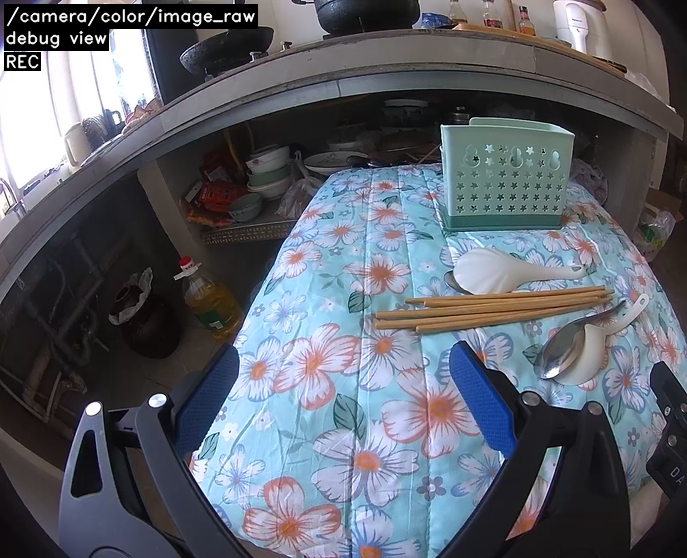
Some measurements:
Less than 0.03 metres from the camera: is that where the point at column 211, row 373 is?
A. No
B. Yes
A.
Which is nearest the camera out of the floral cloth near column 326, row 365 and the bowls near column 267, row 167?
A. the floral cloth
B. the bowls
A.
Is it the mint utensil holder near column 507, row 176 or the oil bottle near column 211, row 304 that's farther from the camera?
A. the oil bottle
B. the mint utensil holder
A.
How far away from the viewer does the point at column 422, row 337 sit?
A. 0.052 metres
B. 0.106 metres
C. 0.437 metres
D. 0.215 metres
D.
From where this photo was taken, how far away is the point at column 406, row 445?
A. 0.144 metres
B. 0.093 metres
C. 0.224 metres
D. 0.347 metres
A.
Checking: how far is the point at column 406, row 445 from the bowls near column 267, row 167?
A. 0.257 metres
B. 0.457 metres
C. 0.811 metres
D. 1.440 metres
C.
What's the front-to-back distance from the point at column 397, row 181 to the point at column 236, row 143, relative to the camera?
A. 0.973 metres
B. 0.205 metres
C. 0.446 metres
C.
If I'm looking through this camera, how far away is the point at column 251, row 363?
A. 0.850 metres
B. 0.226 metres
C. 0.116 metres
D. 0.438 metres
B.
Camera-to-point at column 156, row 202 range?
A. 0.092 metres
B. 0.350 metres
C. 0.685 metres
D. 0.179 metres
C.
